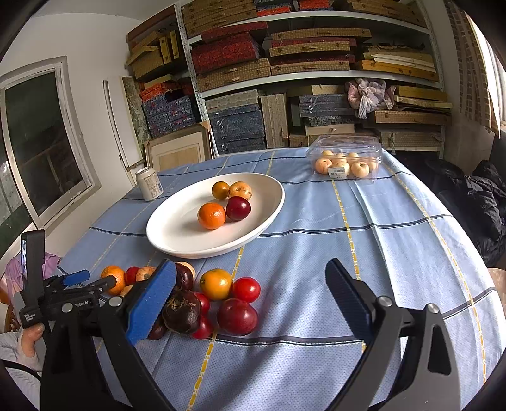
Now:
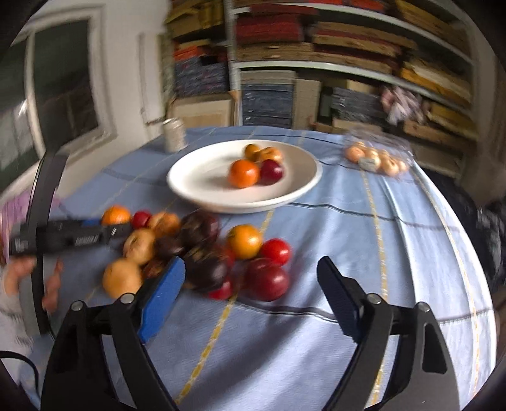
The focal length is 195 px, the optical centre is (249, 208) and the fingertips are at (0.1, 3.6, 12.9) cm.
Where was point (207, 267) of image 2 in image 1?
[183, 314]
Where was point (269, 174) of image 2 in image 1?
[236, 210]
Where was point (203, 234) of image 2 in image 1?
[177, 284]
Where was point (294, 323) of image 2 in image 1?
[269, 352]
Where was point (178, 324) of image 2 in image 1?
[173, 362]
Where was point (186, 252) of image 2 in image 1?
[168, 301]
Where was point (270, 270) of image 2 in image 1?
[238, 309]
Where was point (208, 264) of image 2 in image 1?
[183, 311]
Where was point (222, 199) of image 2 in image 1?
[195, 246]
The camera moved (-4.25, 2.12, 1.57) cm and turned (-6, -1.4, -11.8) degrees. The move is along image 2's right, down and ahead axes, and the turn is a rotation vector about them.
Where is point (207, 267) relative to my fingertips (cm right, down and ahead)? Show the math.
Same point in image 1: (183, 314)
Lens distortion: too large to triangulate
Depth by eye ~ 14.6 cm
Right of the camera ~ -3.3 cm
Down from the camera ~ 4.7 cm
Offset = (right, down, depth) - fingertips = (-3.3, 4.7, 14.6) - (0.1, 3.6, 12.9) = (-3.4, 1.1, 1.7) cm
Between the fingers? maybe
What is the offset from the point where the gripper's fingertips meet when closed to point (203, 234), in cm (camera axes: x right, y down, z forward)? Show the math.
Same point in image 1: (177, 284)
Lens distortion: too large to triangulate
Depth by eye ~ 18.6 cm
Right of the camera ~ -4.6 cm
Down from the camera ~ 2.5 cm
Offset = (right, down, depth) - fingertips = (-4.6, 2.5, 18.6) - (0.1, 3.6, 12.9) = (-4.7, -1.1, 5.7) cm
Between the fingers? no
